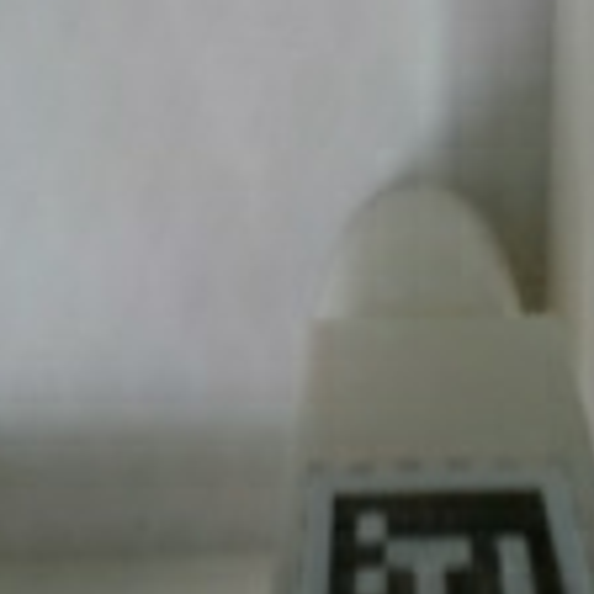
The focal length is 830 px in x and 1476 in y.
Question: which is nearer, point [575, 7] or point [98, 236]
Answer: Point [575, 7].

Question: Distance from point [432, 310] to point [76, 437]? Round it. Don't use digits.
Answer: Six centimetres.

Question: Does the camera see point [76, 437] from a shorter distance than point [432, 310]? Return a boolean.
Answer: False

Question: How far does point [294, 342] lie from the point of view of this shot? Round it. Don't use digits.
Answer: Thirteen centimetres.

Question: How far is point [474, 204] from where the picture was taken? Round it. Don't use digits.
Answer: Thirteen centimetres.

Question: What's the depth of point [177, 448] in this frame? Round it. Don't use digits.
Answer: Fourteen centimetres.

